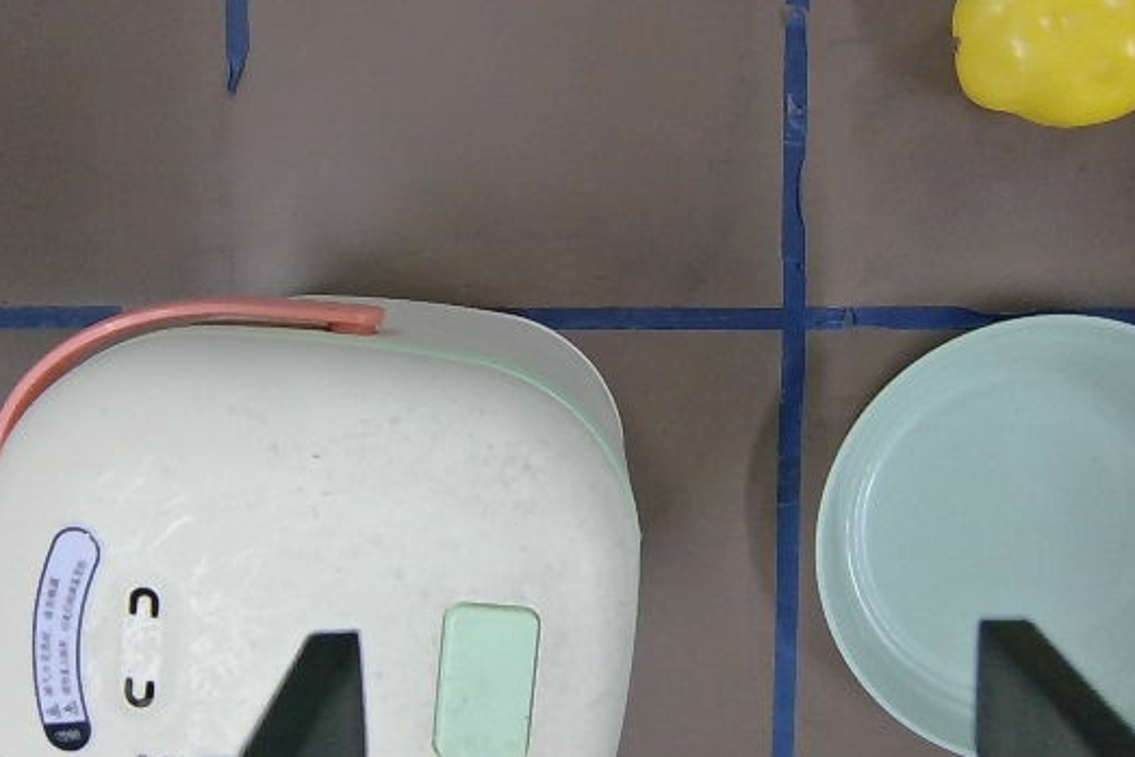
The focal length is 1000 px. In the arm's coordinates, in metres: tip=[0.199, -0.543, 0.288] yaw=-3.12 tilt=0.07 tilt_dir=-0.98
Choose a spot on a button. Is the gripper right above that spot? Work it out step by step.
Button: at (489, 645)
Where the gripper would land: (641, 388)
Offset right in the picture ≈ -0.044 m
Offset up in the picture ≈ -0.042 m
Picture right, in the arm's axes = (cos(yaw), sin(yaw)) = (cos(-3.12), sin(-3.12)) = (-1.000, -0.022)
Picture up, in the arm's axes = (-sin(yaw), cos(yaw)) = (0.022, -1.000)
Move = offset right * picture right + offset up * picture up = -0.044 * (-1.000, -0.022) + (-0.042) * (0.022, -1.000) = (0.043, 0.043) m
Target = tip + move = (0.199, -0.543) + (0.043, 0.043) = (0.242, -0.500) m
Length of the move = sqrt(0.043^2 + 0.043^2) = 0.061 m
Lined up (within 0.02 m)? 0.061 >= 0.02, so no
